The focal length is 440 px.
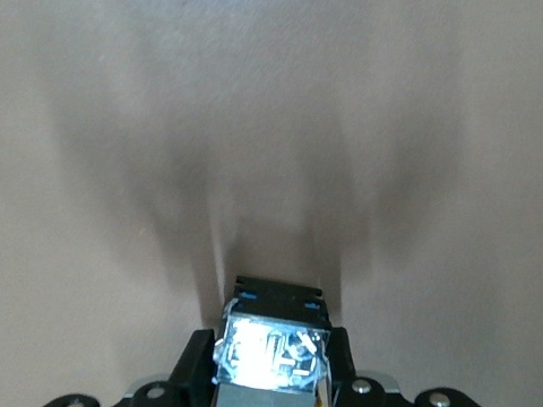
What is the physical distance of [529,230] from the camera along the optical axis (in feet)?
0.53

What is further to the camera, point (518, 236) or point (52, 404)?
point (518, 236)

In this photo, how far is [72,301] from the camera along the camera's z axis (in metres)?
0.17

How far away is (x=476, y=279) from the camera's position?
16.5 cm

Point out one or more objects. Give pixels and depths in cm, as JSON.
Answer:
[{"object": "glossy black plastic yellow-capped button", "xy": [269, 355], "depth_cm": 13.7}]

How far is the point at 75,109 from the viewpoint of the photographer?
150mm

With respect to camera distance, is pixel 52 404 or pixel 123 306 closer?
pixel 52 404

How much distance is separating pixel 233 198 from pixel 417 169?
67 mm

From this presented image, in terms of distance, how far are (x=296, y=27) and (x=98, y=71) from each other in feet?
0.22

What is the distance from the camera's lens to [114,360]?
0.17m

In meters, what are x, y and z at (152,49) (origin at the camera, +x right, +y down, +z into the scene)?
(-0.039, -0.051, 0.145)

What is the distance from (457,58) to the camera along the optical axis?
0.14m

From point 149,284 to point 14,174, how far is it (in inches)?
2.38

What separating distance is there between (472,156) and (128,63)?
0.405 feet

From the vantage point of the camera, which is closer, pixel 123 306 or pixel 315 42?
pixel 315 42

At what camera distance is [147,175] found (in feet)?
0.51

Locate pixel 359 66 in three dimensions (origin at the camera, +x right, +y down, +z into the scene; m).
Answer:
(0.030, -0.047, 0.146)

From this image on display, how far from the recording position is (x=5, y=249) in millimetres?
163
